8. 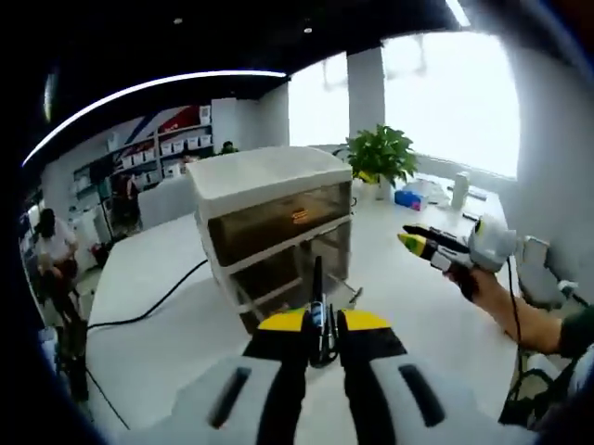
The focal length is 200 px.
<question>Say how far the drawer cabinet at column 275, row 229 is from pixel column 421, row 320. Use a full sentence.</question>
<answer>Between the drawer cabinet at column 275, row 229 and pixel column 421, row 320, the distance is 28.9 cm.</answer>
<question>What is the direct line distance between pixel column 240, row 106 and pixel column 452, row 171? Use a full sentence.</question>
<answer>The distance of pixel column 240, row 106 from pixel column 452, row 171 is about 510.7 cm.</answer>
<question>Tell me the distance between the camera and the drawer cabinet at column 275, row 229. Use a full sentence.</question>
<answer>In camera coordinates, the drawer cabinet at column 275, row 229 has a depth of 23.8 cm.</answer>
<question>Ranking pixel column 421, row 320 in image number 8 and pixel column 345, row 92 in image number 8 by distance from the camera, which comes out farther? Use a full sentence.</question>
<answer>Comparing how far pixel column 421, row 320 in image number 8 and pixel column 345, row 92 in image number 8 are from the camera, the farther is pixel column 345, row 92 in image number 8.</answer>
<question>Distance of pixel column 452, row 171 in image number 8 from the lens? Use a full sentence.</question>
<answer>From where the picture was taken, pixel column 452, row 171 in image number 8 is about 178.4 cm away.</answer>
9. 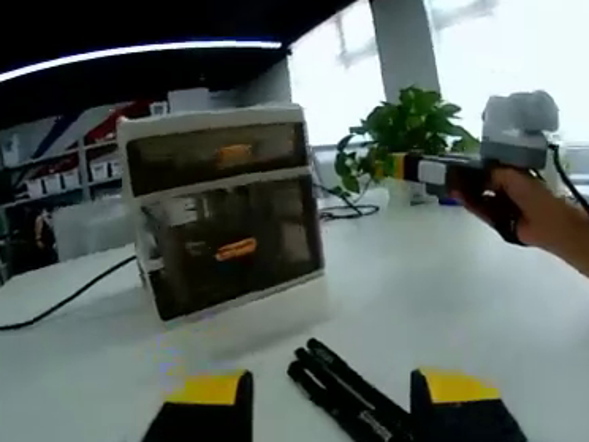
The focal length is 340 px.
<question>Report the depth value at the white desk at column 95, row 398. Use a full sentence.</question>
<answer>Measured from the camera, the white desk at column 95, row 398 is 21.1 cm away.</answer>
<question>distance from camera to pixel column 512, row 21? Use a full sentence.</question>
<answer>Pixel column 512, row 21 lies at roughly 165.7 cm from the camera.</answer>
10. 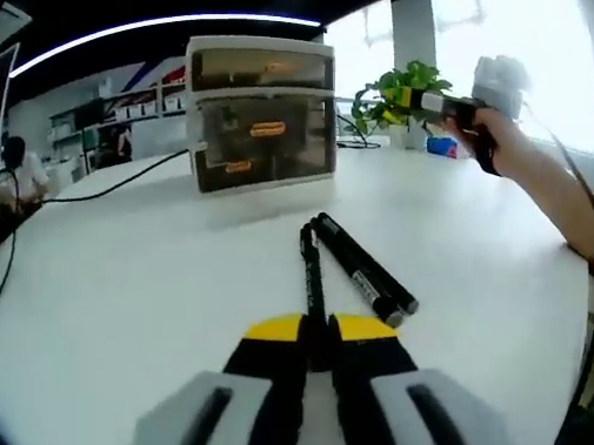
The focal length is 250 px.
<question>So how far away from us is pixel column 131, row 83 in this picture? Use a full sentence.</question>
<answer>From the viewpoint of this photo, pixel column 131, row 83 is 362.1 cm away.</answer>
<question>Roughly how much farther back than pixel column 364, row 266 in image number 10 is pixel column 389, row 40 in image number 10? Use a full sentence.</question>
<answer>Behind pixel column 364, row 266 in image number 10, at a greater camera distance, sits pixel column 389, row 40 in image number 10, by 219.0 cm.</answer>
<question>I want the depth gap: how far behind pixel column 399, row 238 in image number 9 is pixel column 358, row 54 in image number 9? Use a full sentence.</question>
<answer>Pixel column 358, row 54 in image number 9 is farther from the camera than pixel column 399, row 238 in image number 9 by 254.2 cm.</answer>
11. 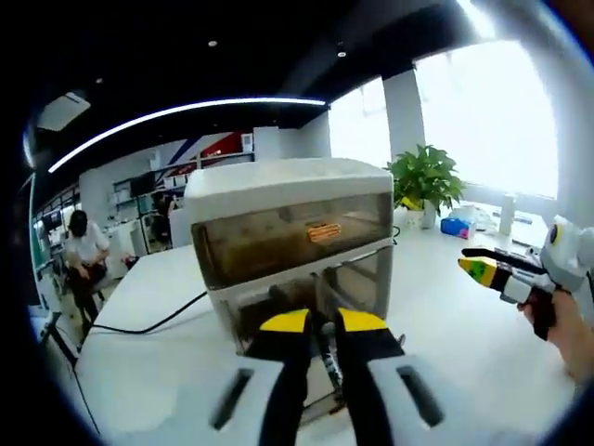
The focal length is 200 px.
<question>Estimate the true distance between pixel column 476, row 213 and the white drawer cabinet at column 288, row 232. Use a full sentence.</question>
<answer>The estimated distance from the white drawer cabinet at column 288, row 232 to pixel column 476, row 213 is 99.2 cm.</answer>
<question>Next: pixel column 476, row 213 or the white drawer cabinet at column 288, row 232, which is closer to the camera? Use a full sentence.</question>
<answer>Pixel column 476, row 213 and the white drawer cabinet at column 288, row 232 differ in depth, and the closer of them is the white drawer cabinet at column 288, row 232.</answer>
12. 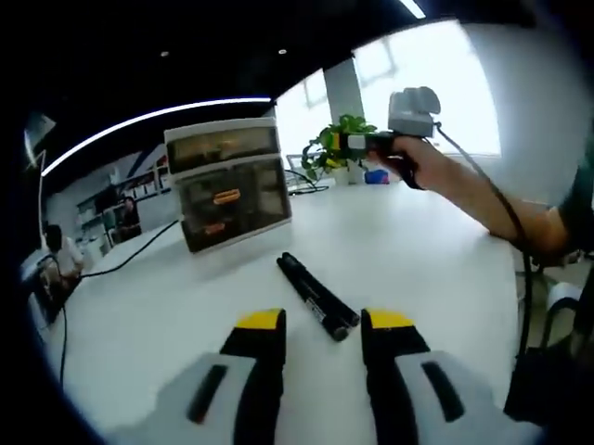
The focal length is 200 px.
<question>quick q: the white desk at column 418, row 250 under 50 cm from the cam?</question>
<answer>Yes.</answer>
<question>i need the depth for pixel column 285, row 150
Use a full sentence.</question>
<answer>The distance between the lens and pixel column 285, row 150 is 403.4 cm.</answer>
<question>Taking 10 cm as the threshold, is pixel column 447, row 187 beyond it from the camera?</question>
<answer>Yes.</answer>
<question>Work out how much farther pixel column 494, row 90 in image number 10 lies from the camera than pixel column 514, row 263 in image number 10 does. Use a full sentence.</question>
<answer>Along the optical axis, pixel column 494, row 90 in image number 10 is offset behind pixel column 514, row 263 in image number 10 by 2.3 cm.</answer>
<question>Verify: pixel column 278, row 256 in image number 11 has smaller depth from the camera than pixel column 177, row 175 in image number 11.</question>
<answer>Yes.</answer>
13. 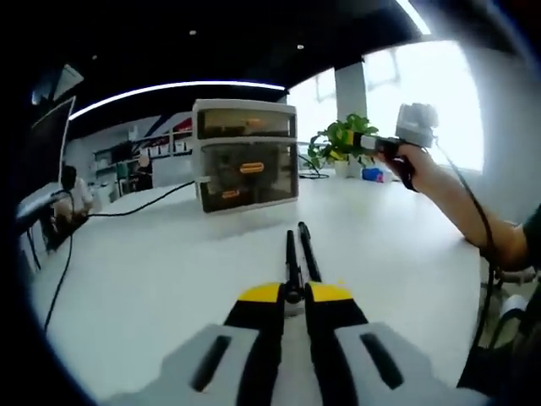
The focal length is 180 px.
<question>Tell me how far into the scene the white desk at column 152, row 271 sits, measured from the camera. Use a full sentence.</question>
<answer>The z-distance from the camera to the white desk at column 152, row 271 is 14.6 cm.</answer>
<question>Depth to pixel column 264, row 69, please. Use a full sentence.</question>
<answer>From the lens, pixel column 264, row 69 is about 286.6 cm away.</answer>
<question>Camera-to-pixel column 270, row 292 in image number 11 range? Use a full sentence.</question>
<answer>The distance from the camera to pixel column 270, row 292 in image number 11 is 17.8 cm.</answer>
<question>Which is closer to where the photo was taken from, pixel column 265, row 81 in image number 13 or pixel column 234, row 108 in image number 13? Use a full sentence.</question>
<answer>From the camera's viewpoint, the closer of pixel column 265, row 81 in image number 13 and pixel column 234, row 108 in image number 13 is pixel column 234, row 108 in image number 13.</answer>
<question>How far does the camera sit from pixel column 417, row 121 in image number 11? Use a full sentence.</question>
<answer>Pixel column 417, row 121 in image number 11 is at a depth of 203.1 cm.</answer>
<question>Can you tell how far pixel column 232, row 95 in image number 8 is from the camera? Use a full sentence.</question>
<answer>The camera is separated from pixel column 232, row 95 in image number 8 by 391.6 cm.</answer>
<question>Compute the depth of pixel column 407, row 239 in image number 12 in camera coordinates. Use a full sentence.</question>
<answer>In camera coordinates, pixel column 407, row 239 in image number 12 has a depth of 24.4 cm.</answer>
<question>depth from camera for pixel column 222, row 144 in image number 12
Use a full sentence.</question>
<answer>Pixel column 222, row 144 in image number 12 sits 29.4 cm from the camera.</answer>
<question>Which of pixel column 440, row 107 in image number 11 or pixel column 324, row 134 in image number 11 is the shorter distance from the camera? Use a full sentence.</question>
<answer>Checking pixel column 440, row 107 in image number 11 against pixel column 324, row 134 in image number 11, the one with less depth is pixel column 440, row 107 in image number 11.</answer>
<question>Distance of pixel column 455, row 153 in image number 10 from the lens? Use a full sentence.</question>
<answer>The photo places pixel column 455, row 153 in image number 10 at a depth of 67.6 cm.</answer>
